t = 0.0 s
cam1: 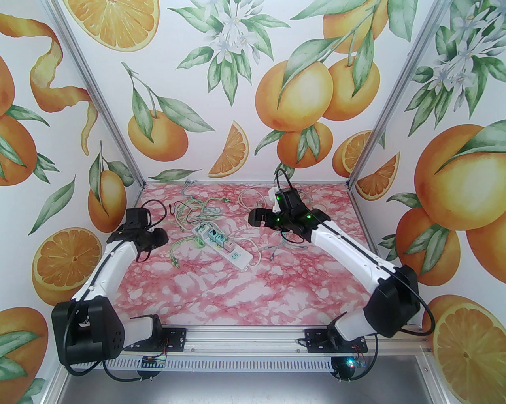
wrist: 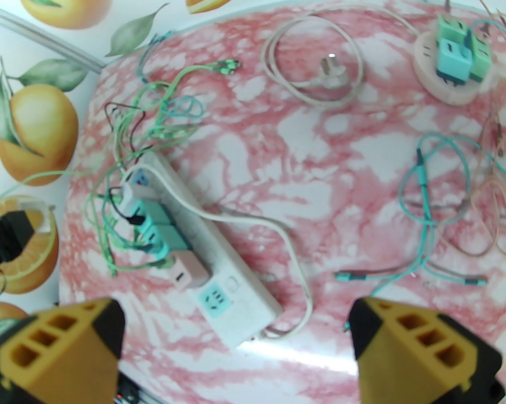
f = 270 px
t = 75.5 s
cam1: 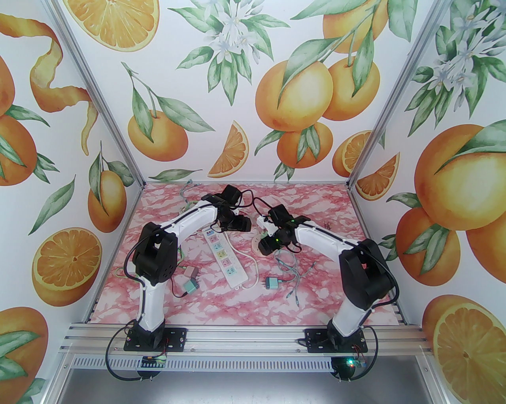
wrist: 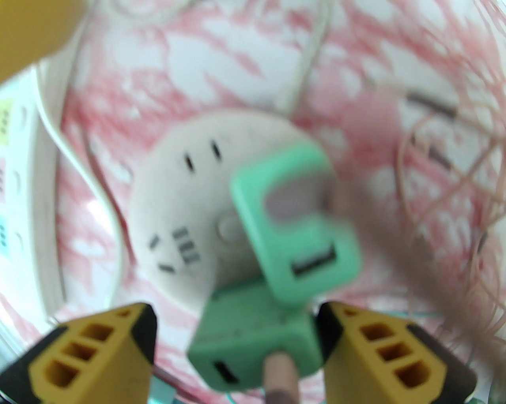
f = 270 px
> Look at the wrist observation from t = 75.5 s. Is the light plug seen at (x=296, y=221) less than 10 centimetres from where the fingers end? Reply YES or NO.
YES.
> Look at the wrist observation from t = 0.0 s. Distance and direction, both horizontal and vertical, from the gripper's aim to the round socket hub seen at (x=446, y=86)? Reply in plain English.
Roughly 22.8 centimetres to the right and 9.7 centimetres up.
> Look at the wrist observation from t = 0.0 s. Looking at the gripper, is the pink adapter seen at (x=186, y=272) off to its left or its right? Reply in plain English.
Left for the pink adapter seen at (x=186, y=272).
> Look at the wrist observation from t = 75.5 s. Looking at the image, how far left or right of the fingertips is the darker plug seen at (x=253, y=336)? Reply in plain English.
Looks like 0.2 centimetres to the right.
